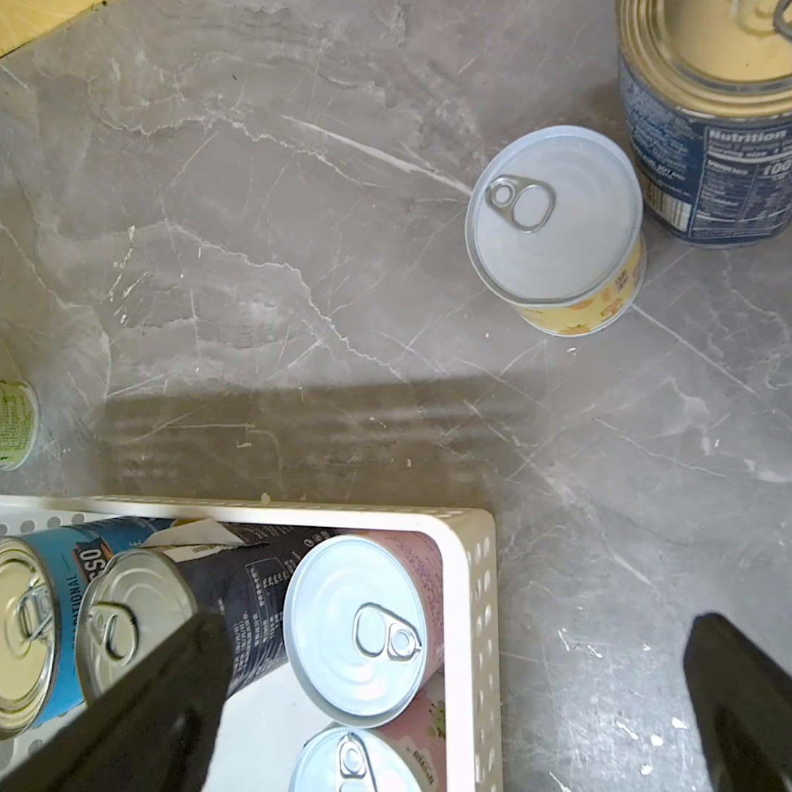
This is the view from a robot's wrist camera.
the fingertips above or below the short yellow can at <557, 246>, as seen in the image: below
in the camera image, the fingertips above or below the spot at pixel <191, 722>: above
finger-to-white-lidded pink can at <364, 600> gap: 5.5 inches
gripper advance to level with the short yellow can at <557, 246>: 5.8 inches
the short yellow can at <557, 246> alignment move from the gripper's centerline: 1.8 inches to the right; 1.4 inches up
